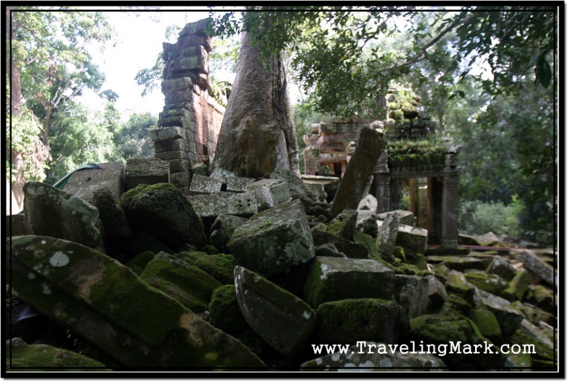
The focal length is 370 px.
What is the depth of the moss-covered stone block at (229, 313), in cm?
202.0
